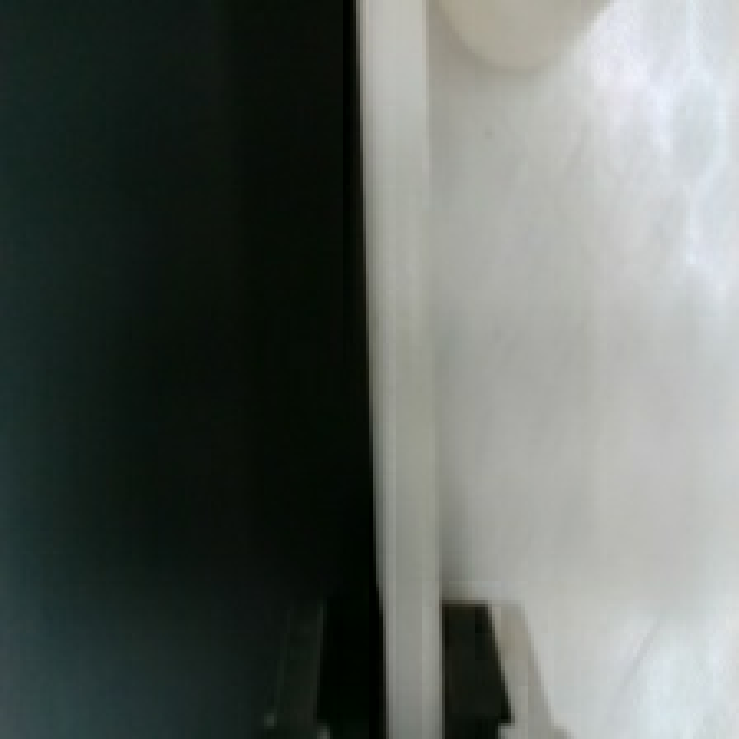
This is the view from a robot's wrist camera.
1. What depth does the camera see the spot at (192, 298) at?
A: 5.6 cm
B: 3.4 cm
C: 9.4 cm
C: 9.4 cm
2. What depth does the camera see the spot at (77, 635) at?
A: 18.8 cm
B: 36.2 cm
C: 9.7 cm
C: 9.7 cm
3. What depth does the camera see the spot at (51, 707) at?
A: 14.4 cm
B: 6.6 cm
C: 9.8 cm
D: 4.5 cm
C: 9.8 cm
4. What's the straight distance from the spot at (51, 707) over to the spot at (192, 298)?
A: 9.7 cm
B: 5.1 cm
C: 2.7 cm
B: 5.1 cm
